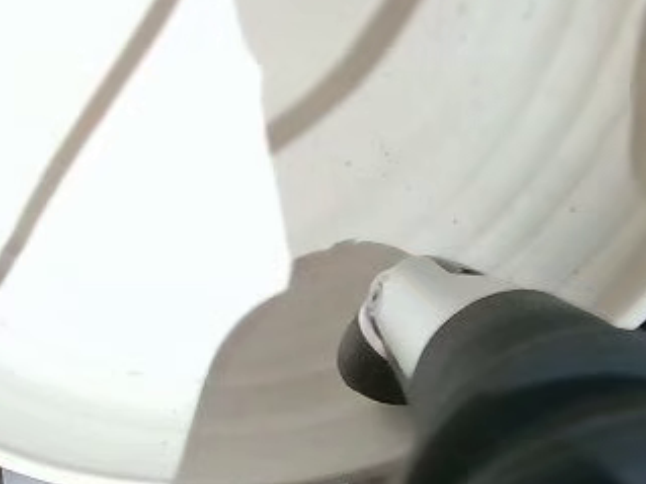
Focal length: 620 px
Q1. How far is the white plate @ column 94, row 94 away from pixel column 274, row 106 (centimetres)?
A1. 4.0 centimetres

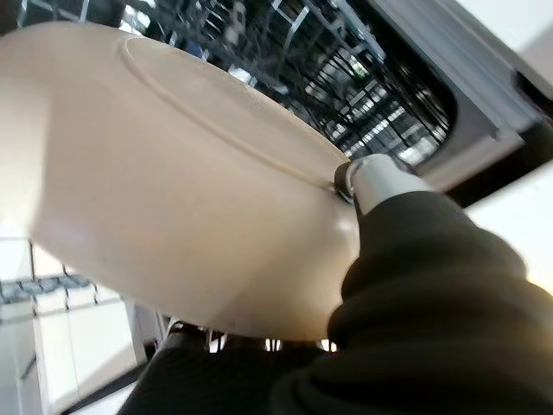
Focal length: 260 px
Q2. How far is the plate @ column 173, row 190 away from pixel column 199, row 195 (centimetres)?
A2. 0.8 centimetres

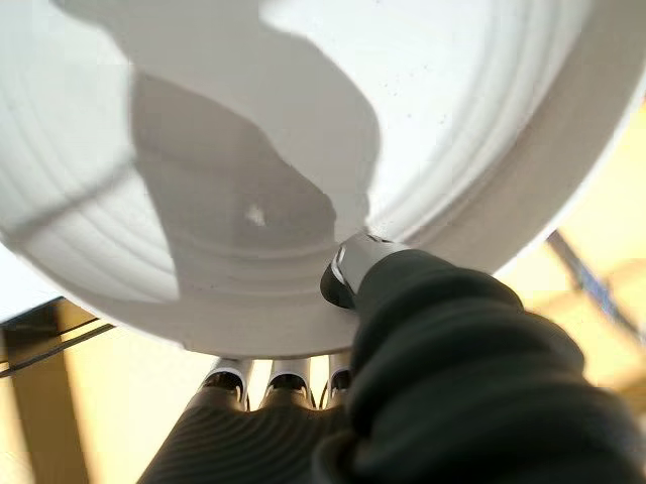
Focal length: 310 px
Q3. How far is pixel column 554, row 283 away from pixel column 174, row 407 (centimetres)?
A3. 55.3 centimetres

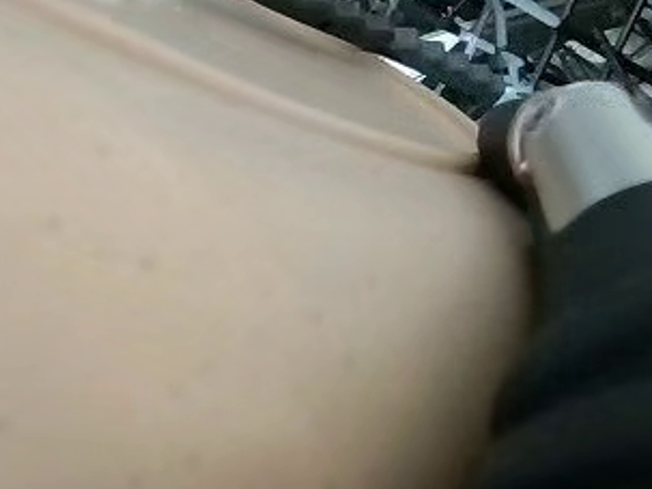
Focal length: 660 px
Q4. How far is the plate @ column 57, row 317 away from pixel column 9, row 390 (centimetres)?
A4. 0.7 centimetres

